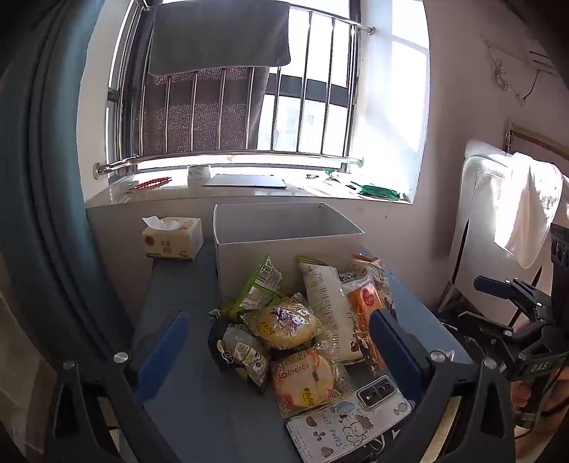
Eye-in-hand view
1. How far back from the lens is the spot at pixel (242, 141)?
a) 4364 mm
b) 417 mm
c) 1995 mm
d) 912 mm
d
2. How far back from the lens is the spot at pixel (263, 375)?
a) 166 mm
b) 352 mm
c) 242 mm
c
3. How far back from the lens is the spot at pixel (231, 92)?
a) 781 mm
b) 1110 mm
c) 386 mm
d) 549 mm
a
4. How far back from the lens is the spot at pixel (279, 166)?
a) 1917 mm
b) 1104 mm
b
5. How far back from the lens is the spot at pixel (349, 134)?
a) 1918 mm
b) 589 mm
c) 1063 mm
c
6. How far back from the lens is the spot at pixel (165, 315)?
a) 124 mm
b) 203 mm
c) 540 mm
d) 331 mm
d
